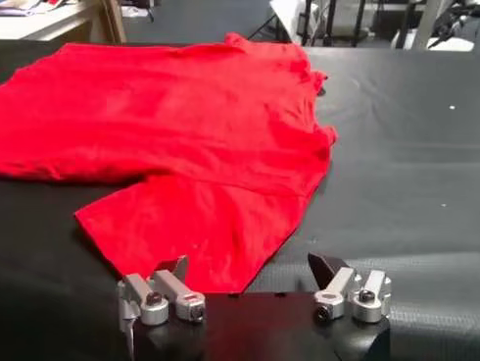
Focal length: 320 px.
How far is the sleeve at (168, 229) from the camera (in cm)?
26.8
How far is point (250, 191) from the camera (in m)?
0.295
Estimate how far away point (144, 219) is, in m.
0.265
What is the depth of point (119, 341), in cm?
20.9
